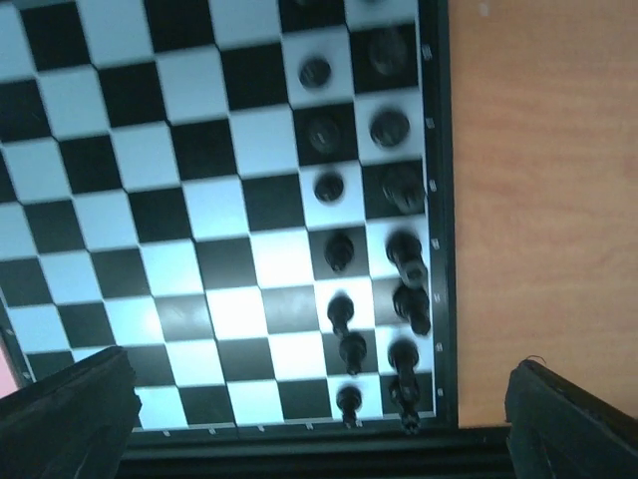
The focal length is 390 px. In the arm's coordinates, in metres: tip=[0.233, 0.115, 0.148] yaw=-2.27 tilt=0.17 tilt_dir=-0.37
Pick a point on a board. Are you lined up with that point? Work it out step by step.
Board: at (179, 200)
Where the gripper would land: (337, 239)
Error right in the image ≈ -0.086 m
Error up in the image ≈ 0.019 m
Image right, in the arm's axes = (cos(yaw), sin(yaw)) = (cos(-2.27), sin(-2.27)) = (-0.644, -0.765)
Image up, in the arm's axes = (-sin(yaw), cos(yaw)) = (0.765, -0.644)
Move = error right × image right + error up × image up = -0.086 × (-0.644, -0.765) + 0.019 × (0.765, -0.644) = (0.070, 0.054) m
Goal = tip + move = (0.233, 0.115) + (0.070, 0.054) = (0.303, 0.169) m
Distance to move = √(0.070² + 0.054²) = 0.088 m
Lined up (within 0.02 m)? 0.088 ≥ 0.02, so no
